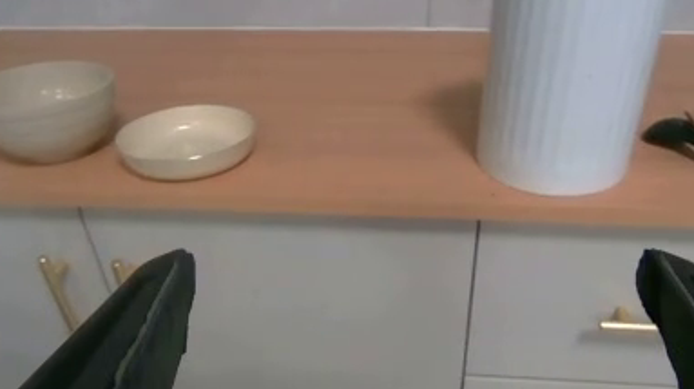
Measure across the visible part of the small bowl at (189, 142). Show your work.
Actual span ≈ 12.2 cm
Edge pixels: (116, 142), (254, 142)
Span in pixels = 254 - 116 = 138 px
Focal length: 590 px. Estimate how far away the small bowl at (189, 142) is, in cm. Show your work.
Depth = focal length × actual span / span in pixels = 590 × 12.2 / 138 = 52.2 cm
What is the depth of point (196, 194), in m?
0.478
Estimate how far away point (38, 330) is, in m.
0.614
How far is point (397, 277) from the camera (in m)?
0.521
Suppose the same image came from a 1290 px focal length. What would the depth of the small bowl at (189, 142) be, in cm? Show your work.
Depth = focal length × actual span / span in pixels = 1290 × 12.2 / 138 = 114.0 cm
